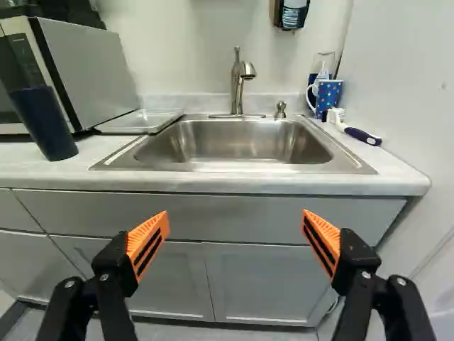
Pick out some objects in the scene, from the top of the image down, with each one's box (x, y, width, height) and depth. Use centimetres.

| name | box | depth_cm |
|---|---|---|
| soap dispenser | [272, 0, 38, 31] | 59.3 |
| metal faucet | [231, 46, 26, 69] | 53.0 |
| blue polka dot mug | [306, 80, 38, 39] | 64.3 |
| dish brush | [327, 108, 55, 38] | 62.6 |
| clear plastic tray | [94, 109, 90, 25] | 75.1 |
| stainless steel sink | [92, 114, 283, 60] | 79.2 |
| gray cabinet | [16, 190, 390, 55] | 39.6 |
| gray cabinet | [51, 236, 163, 85] | 60.2 |
| gray cabinet | [204, 243, 131, 83] | 56.8 |

